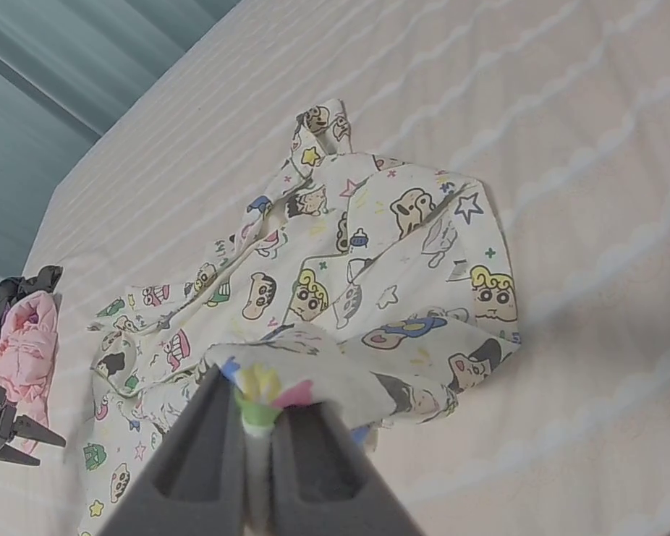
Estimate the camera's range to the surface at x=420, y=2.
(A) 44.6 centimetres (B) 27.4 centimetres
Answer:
A
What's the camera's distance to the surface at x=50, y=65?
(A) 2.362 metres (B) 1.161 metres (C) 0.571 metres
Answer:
B
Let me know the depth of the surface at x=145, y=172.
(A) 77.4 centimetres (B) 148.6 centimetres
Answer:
A
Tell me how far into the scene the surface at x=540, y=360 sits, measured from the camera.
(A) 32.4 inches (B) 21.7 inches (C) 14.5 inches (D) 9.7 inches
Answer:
D
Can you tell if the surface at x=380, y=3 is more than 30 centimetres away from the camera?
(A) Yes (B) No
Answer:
A
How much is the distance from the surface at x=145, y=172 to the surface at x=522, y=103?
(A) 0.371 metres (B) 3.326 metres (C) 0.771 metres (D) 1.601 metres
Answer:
C
